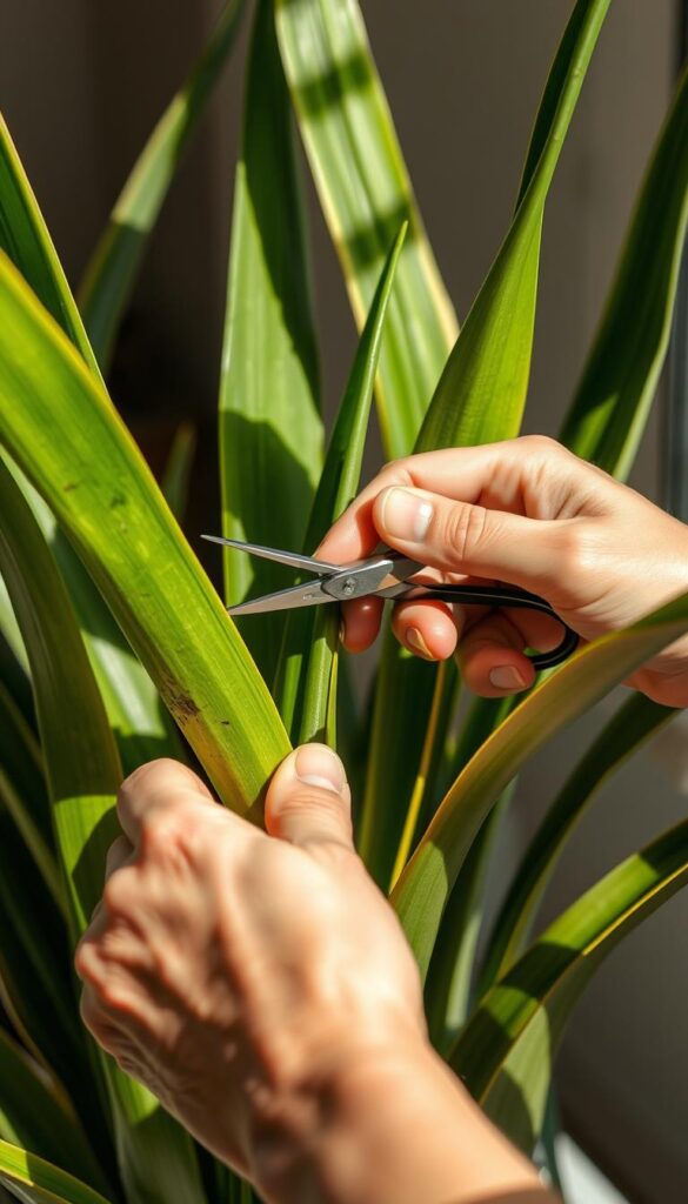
the scissors at (389, 586) longest visible dimension: 12.7cm
the scissor blade at (276, 555) distance from the scissors at (389, 586): 5.1cm
length of the scissor blade at (276, 555): 4.5cm
the scissor blade at (276, 555) depth: 53.8cm
